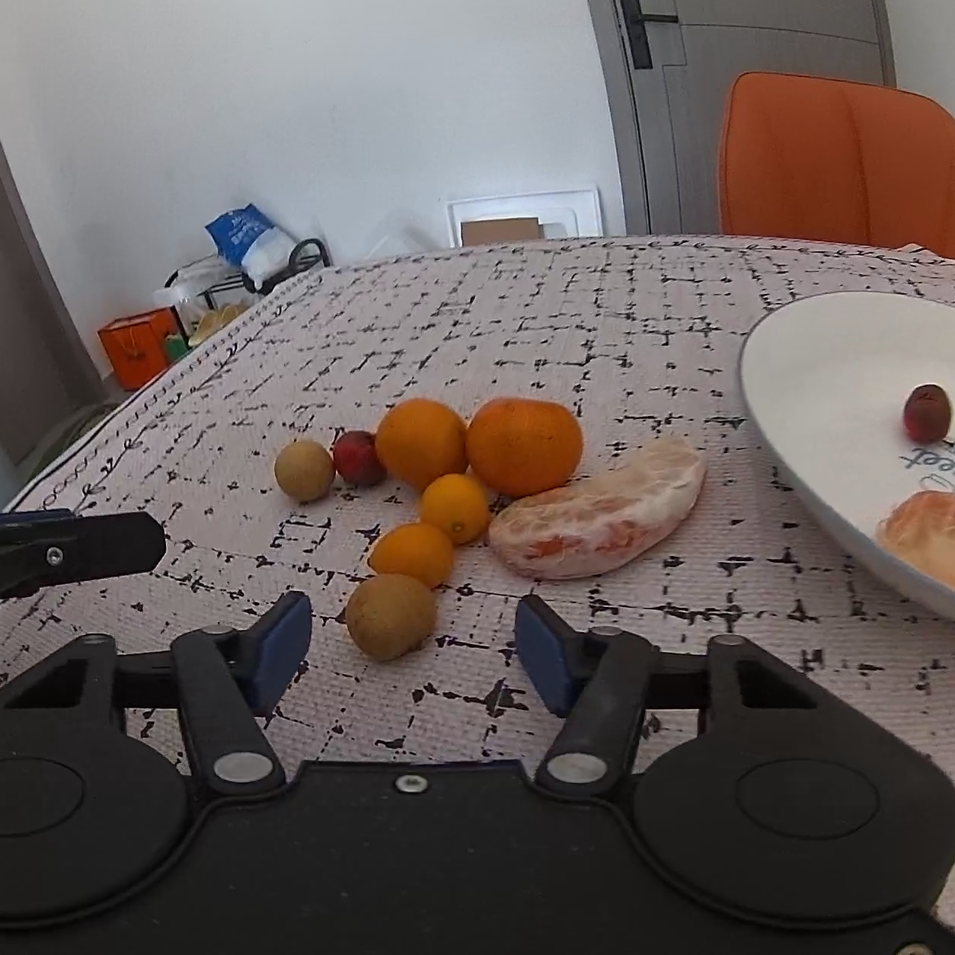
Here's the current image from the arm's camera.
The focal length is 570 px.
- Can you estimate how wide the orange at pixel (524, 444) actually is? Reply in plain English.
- The span of the orange at pixel (524, 444) from edge to edge is 4.3 centimeters.
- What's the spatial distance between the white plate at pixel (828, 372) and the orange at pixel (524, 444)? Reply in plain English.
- The actual distance between the white plate at pixel (828, 372) and the orange at pixel (524, 444) is close to 15.0 centimeters.
